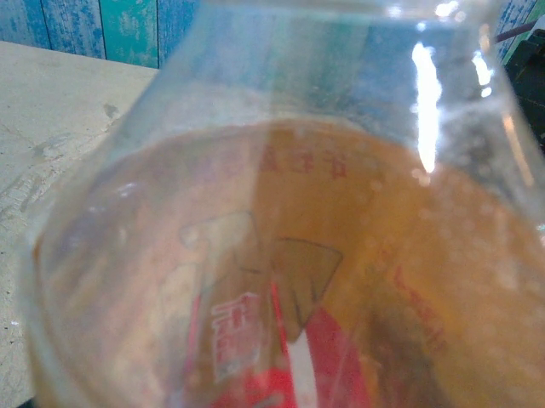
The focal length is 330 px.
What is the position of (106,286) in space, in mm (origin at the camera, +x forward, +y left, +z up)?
(190, 97, -48)

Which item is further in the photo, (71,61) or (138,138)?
(71,61)

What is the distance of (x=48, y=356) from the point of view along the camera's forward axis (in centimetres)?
16.2

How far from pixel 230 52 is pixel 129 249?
0.799 ft

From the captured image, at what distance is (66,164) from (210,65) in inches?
6.99

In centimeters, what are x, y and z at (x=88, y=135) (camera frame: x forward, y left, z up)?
(30.4, 17.2, 6.4)

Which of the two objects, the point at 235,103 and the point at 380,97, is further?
the point at 380,97

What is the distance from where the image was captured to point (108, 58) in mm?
522

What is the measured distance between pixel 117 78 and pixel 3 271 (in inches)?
12.42

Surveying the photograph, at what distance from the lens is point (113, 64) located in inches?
18.04

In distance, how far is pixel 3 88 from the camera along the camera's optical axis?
0.342 m

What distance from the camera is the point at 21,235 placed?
202mm

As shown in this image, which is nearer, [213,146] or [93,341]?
[93,341]

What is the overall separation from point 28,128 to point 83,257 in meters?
0.170

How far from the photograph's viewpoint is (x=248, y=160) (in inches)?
10.11

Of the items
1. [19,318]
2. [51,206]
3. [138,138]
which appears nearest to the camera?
[19,318]

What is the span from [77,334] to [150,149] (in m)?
0.150

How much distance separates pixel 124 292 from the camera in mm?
188

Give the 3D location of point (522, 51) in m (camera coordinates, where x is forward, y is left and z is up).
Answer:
(0.247, -0.187, 0.115)

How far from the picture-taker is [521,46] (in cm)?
24.7

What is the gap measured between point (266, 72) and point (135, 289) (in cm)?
26.1

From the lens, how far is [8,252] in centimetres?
19.1

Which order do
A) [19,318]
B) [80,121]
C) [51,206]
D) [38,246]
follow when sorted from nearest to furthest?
[19,318], [38,246], [51,206], [80,121]
